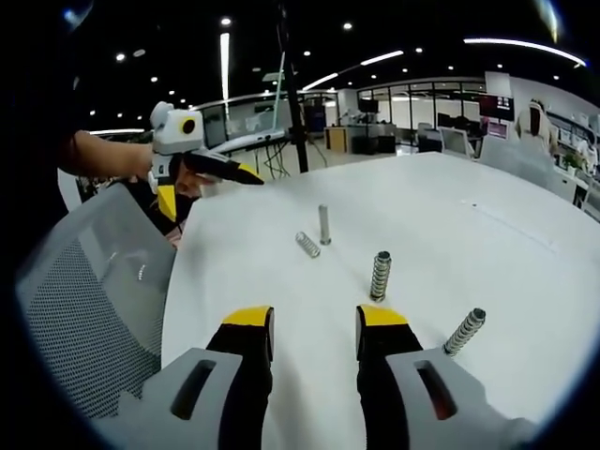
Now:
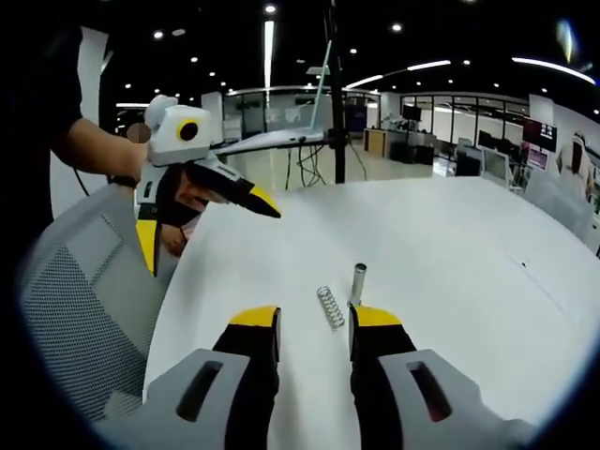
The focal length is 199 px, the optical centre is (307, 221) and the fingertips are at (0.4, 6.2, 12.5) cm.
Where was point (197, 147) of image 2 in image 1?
[194, 139]
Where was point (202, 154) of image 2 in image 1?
[197, 145]
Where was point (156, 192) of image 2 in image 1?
[168, 171]
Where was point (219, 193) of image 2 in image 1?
[212, 174]
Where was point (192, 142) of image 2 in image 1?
[191, 135]
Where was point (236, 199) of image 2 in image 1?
[227, 176]
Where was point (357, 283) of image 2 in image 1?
[323, 223]
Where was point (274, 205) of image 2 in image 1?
[259, 176]
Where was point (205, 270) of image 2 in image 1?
[203, 261]
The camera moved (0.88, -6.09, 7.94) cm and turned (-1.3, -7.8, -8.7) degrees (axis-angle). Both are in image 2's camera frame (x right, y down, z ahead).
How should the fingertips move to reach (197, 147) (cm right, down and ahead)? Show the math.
In image 1: (194, 139)
Lens distortion: too large to triangulate
Depth by eye ≈ 19.2 cm
Right of the camera ≈ -12.6 cm
Down from the camera ≈ -8.4 cm
Offset = (right, down, depth) − fingertips = (-12.6, -8.4, 19.2) − (0.4, 6.2, 12.5) = (-13.0, -14.6, 6.7) cm
Would the fingertips close on that exact spot? no
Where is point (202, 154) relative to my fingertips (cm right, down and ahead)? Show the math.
In image 1: (197, 145)
Lens distortion: too large to triangulate
Depth by eye ≈ 20.8 cm
Right of the camera ≈ -12.8 cm
Down from the camera ≈ -8.1 cm
Offset = (right, down, depth) − fingertips = (-12.8, -8.1, 20.8) − (0.4, 6.2, 12.5) = (-13.2, -14.3, 8.3) cm
Would the fingertips close on that exact spot? no
